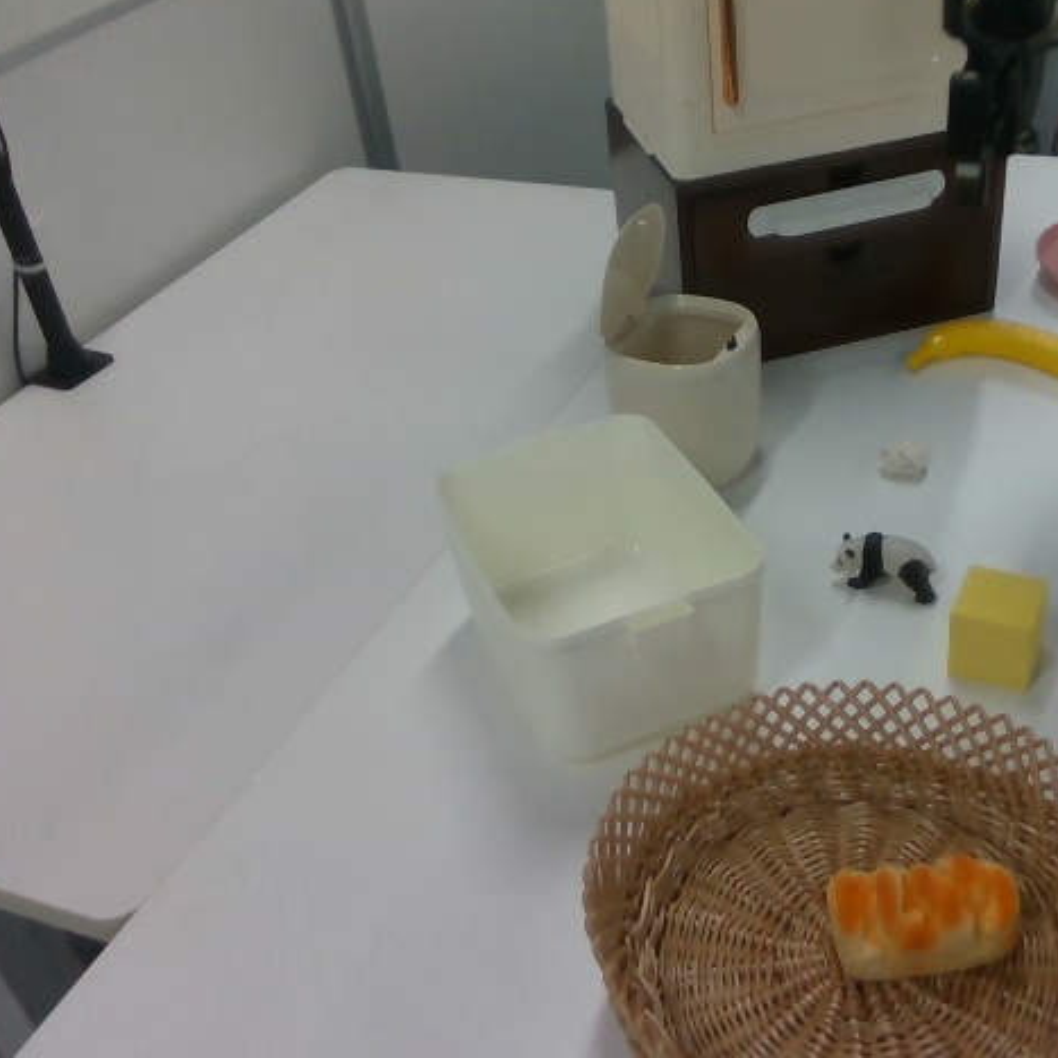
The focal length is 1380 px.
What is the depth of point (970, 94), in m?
0.959
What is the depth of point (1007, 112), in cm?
107.2
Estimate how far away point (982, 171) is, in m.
1.011
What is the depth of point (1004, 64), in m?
0.993
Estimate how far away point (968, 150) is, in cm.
98.0
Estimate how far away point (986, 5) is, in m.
0.951
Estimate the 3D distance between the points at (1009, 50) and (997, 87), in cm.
3.4
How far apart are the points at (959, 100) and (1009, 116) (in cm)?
12.6
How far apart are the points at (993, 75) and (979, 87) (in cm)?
3.1
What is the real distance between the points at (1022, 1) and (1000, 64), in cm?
5.0
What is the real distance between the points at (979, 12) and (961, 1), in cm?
1.6
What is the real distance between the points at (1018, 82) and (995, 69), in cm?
6.3
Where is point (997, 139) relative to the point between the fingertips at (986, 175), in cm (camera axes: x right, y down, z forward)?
1.4, -3.4, 2.4
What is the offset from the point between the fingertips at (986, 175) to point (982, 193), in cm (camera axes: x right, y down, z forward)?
-1.2, 2.4, -4.3
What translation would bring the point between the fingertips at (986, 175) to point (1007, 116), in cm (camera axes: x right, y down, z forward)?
1.8, -4.8, 1.0
